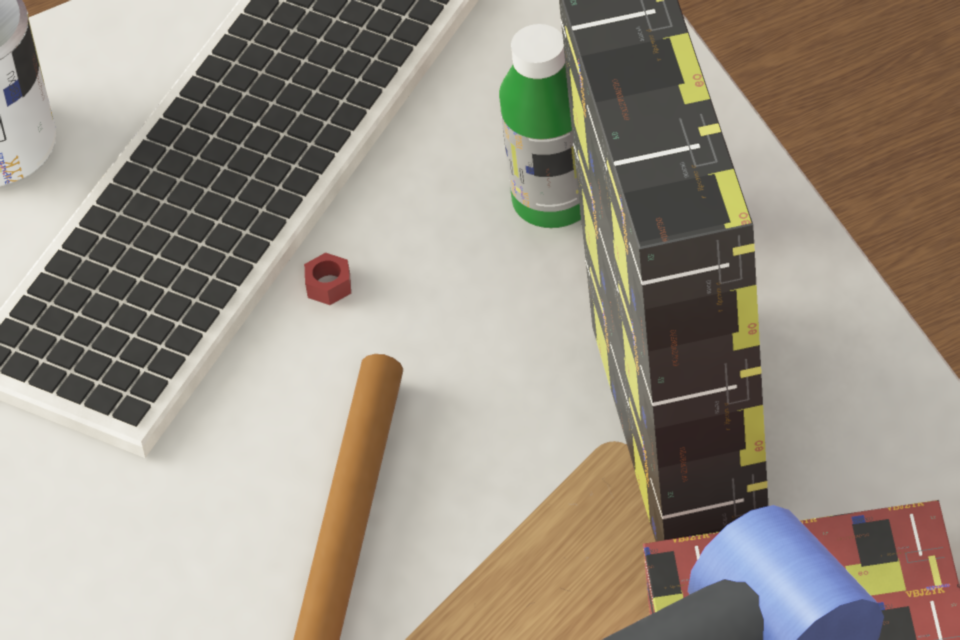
How much distance separates the camera from the surface at (19, 499)? Tell me briefly.
Answer: I'd say 236 cm.
How much distance separates the camera from the box at pixel (667, 264)? Tell me briefly.
Answer: I'd say 208 cm.
How much distance separates the camera from the bottle at pixel (539, 130)? Tell me briefly.
Answer: I'd say 239 cm.
